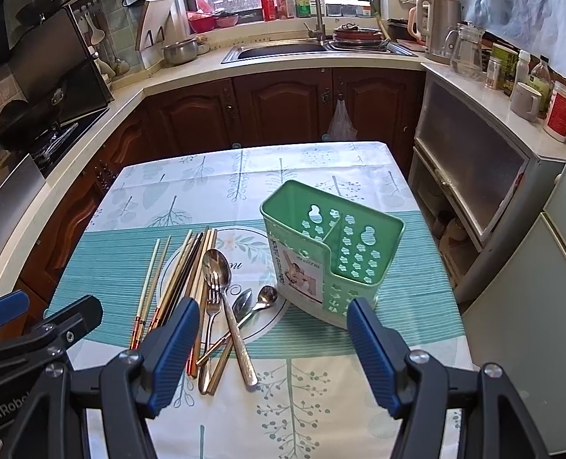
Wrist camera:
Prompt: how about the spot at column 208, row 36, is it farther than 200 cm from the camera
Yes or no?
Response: No.

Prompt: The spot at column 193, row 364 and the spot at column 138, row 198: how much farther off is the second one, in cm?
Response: From the camera, the spot at column 138, row 198 is more distant than the spot at column 193, row 364 by 25.3 cm.

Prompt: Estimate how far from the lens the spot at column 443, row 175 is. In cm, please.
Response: The spot at column 443, row 175 has a depth from the camera of 85.2 cm.

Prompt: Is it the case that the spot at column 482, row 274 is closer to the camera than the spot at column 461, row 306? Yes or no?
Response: Yes.

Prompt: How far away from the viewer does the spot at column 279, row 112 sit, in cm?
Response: The camera sees the spot at column 279, row 112 at a depth of 106.1 cm.

